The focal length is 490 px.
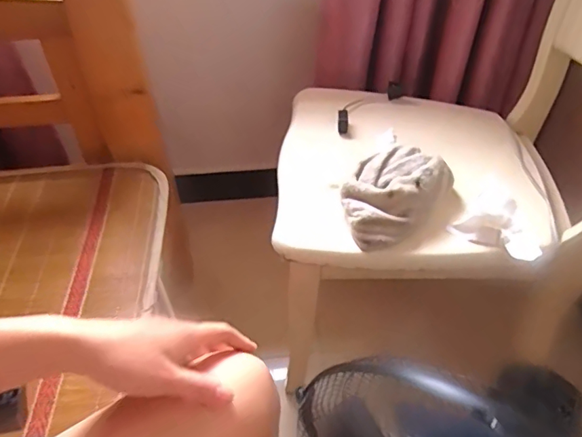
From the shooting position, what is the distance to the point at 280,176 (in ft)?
2.531

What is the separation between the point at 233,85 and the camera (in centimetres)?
127.4

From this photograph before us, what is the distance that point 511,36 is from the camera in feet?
3.044

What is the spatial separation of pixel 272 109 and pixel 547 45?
2.223 ft

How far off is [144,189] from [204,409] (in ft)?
1.782

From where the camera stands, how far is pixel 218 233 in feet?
3.790

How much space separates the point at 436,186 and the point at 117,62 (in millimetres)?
584

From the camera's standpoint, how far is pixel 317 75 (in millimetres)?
1031

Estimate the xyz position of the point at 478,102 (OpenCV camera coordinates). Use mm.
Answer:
(382, -237, 1000)

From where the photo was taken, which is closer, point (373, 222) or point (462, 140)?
point (373, 222)

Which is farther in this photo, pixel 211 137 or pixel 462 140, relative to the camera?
pixel 211 137

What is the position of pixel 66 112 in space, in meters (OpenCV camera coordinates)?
(-0.413, -0.194, 0.900)

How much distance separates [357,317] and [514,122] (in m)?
0.466

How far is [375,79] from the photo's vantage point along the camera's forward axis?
3.382ft

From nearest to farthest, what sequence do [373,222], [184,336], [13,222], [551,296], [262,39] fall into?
[184,336] < [373,222] < [551,296] < [13,222] < [262,39]

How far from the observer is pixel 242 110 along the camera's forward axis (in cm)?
129.1

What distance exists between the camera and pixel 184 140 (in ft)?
4.239

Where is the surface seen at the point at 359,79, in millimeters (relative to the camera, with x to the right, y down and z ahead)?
(143, -291, 1028)

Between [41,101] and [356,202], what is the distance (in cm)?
60.2

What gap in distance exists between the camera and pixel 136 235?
2.554 ft

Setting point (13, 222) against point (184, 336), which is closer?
point (184, 336)

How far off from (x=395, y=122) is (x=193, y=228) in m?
0.564

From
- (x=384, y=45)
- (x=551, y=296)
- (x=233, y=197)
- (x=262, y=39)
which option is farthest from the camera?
(x=233, y=197)
